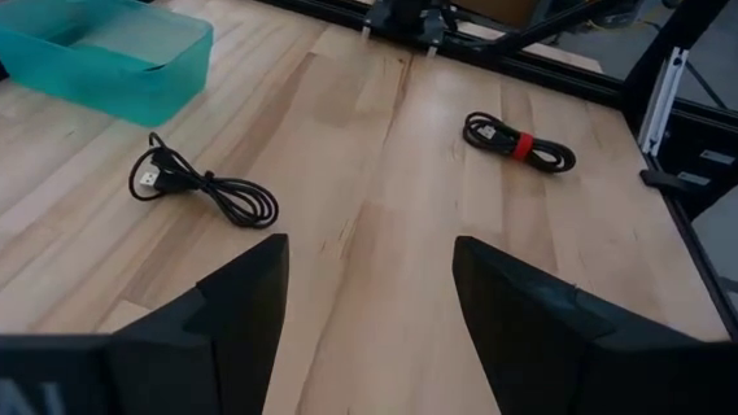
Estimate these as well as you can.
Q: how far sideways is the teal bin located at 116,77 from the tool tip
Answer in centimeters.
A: 21.4 to the left
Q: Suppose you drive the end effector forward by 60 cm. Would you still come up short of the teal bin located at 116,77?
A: no
